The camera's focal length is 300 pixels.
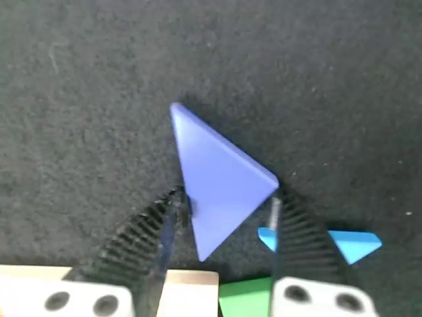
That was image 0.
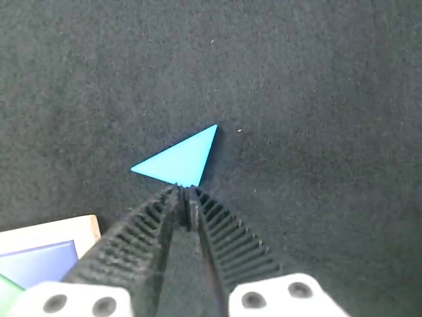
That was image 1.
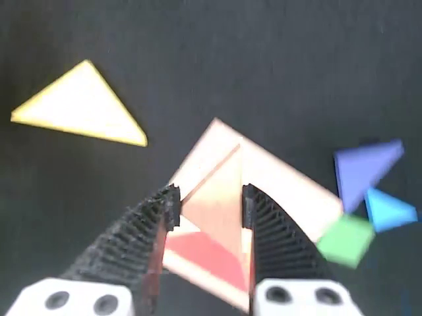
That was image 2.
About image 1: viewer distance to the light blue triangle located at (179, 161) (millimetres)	152
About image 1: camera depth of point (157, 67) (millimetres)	153
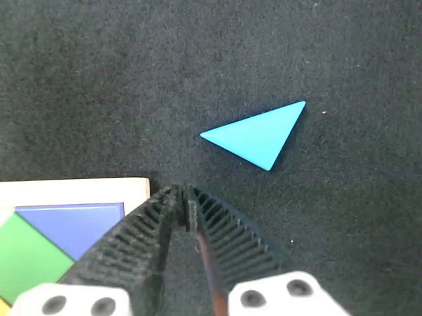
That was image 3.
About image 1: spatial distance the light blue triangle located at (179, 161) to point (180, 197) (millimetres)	34
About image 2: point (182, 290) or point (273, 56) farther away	point (182, 290)
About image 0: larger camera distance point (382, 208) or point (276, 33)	point (382, 208)
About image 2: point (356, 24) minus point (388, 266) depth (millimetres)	-48
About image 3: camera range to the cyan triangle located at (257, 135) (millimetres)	134
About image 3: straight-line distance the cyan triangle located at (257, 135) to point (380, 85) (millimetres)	60
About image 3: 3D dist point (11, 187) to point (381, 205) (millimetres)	172
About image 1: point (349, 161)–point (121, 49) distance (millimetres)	129
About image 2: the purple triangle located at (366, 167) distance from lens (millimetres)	232
